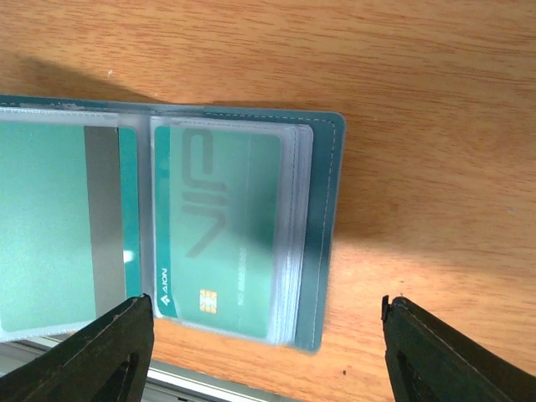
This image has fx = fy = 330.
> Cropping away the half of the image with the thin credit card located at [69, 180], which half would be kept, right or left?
right
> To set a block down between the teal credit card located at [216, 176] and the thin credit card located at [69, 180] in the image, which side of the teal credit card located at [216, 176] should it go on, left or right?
left
